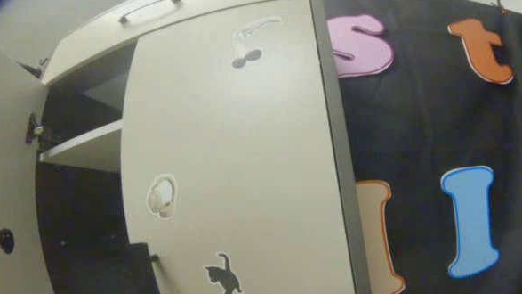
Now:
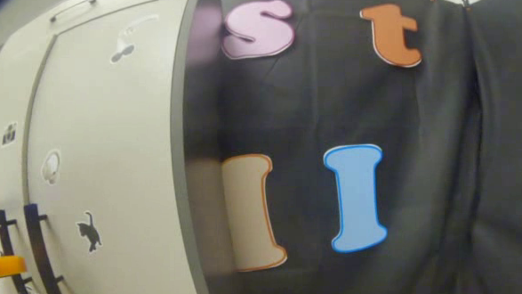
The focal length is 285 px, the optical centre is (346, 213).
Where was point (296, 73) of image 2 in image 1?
[402, 93]
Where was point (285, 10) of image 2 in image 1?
[376, 25]
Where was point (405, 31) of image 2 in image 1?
[493, 47]
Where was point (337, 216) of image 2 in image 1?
[454, 241]
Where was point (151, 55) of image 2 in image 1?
[284, 62]
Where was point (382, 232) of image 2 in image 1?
[495, 255]
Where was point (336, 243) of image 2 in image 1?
[453, 269]
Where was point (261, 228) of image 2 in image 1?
[380, 258]
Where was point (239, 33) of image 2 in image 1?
[336, 49]
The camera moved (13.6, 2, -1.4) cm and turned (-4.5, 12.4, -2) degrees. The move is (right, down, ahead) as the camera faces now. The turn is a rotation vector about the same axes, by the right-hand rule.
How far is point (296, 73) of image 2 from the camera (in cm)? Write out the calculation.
Same point in image 1: (402, 93)
Lens distortion: too large to triangulate
Depth by eye ≈ 62.3 cm
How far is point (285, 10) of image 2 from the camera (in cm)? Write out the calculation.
Same point in image 1: (376, 25)
Lens distortion: too large to triangulate
Depth by eye ≈ 58.9 cm
